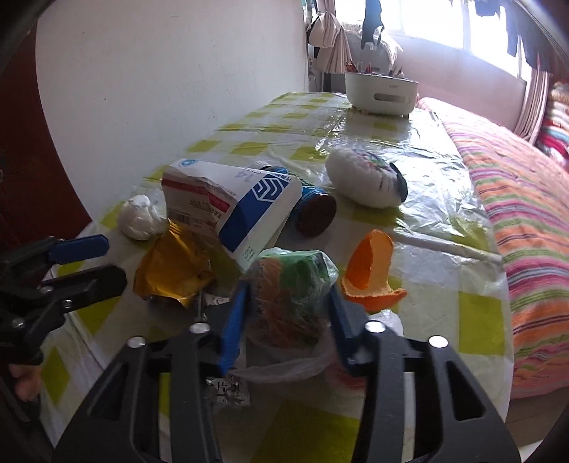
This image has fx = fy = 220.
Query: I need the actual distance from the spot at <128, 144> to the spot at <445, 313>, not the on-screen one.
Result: 68.3 centimeters
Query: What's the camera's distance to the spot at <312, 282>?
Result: 10.0 centimeters
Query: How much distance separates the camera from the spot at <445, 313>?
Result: 12.8 centimeters
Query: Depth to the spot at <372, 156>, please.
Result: 21.2 centimeters
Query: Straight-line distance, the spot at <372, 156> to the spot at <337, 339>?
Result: 19.7 centimeters
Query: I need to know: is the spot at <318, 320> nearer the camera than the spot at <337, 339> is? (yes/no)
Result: no
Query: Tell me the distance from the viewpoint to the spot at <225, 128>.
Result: 47.1 centimeters
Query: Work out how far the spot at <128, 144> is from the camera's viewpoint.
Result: 42.9 centimeters
